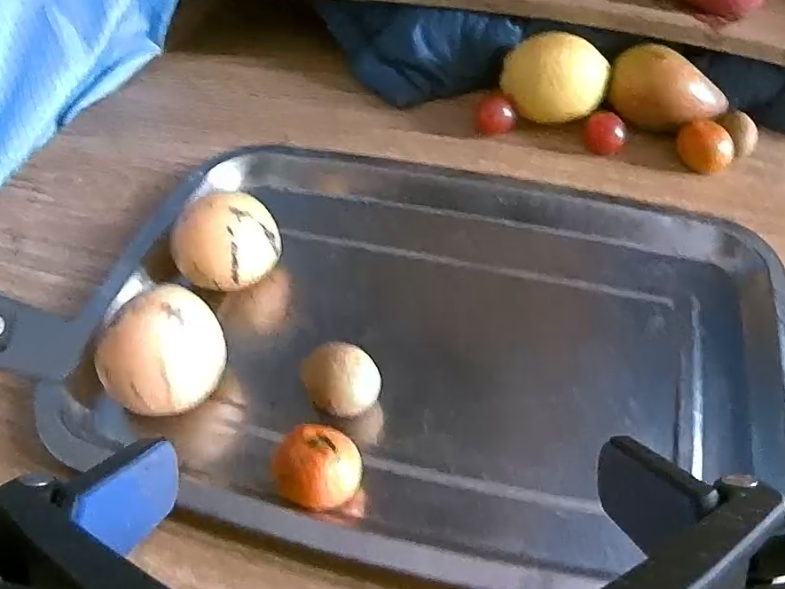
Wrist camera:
comparing the lemon and the small orange fruit @ (317,467), the one that's actually smaller is the small orange fruit.
The shiny metal tray @ (529,322) is placed, relative to the small orange fruit @ (317,467), to the right in this shot.
If the small orange fruit @ (317,467) were picked up and set down at the lemon, it would have traveled across the image to the right.
depth from camera, the small orange fruit @ (317,467) vs the lemon: closer
Toward the shiny metal tray @ (529,322), the small orange fruit @ (317,467) must move in the image in this vertical direction: up.
